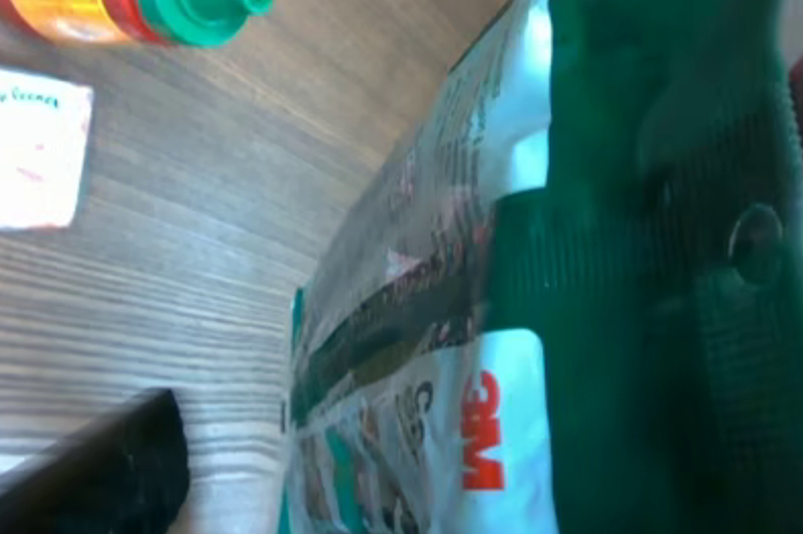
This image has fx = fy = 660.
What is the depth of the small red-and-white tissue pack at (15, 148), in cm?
32.2
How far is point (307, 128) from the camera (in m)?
0.48
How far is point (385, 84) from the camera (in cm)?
53.6
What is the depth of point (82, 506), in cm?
7.0
